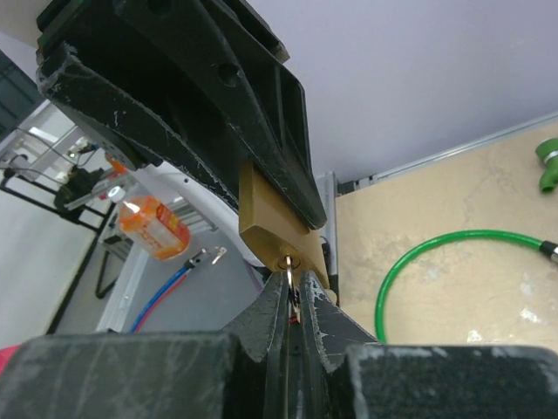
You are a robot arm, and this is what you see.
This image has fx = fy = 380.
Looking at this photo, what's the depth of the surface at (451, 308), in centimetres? 49.5 cm
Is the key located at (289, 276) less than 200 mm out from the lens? yes
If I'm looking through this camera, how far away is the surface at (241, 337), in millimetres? 79 mm
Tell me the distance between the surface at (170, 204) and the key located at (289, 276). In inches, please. 36.9 in
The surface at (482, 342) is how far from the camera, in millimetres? 447 mm
